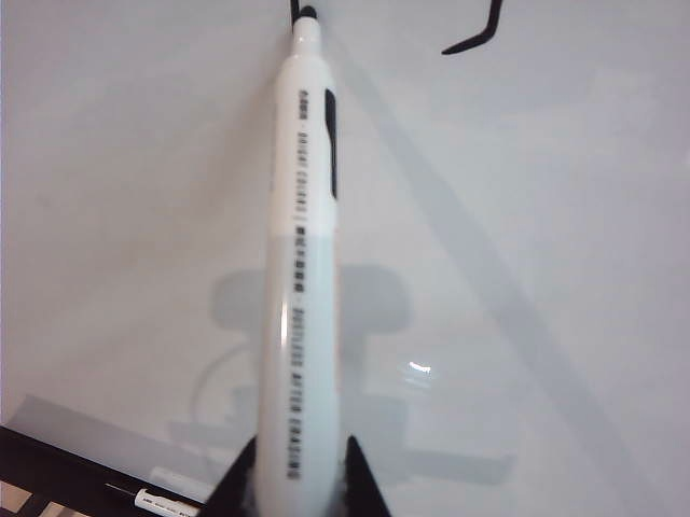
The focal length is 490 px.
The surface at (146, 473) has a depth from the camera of 39.8cm.
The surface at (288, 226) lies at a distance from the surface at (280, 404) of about 3.4cm.
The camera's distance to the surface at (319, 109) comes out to 10.8cm.
